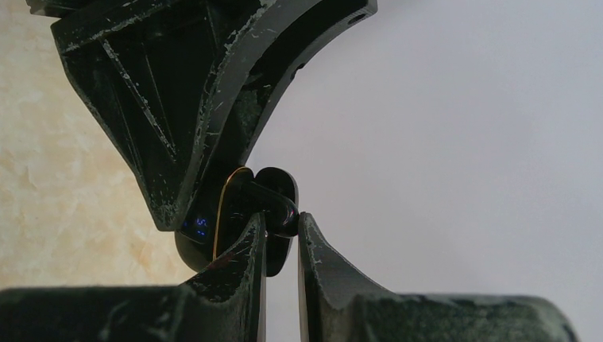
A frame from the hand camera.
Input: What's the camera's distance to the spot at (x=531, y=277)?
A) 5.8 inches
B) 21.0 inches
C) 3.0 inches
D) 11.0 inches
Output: B) 21.0 inches
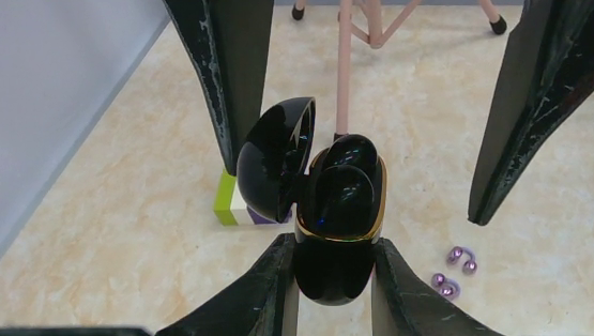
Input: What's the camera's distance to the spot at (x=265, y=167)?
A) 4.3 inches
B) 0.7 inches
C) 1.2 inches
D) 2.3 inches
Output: A) 4.3 inches
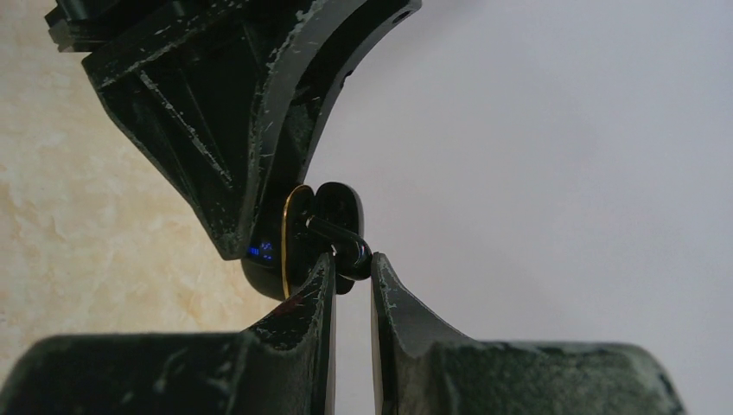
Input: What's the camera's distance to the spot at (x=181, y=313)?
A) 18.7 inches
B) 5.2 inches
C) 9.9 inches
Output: A) 18.7 inches
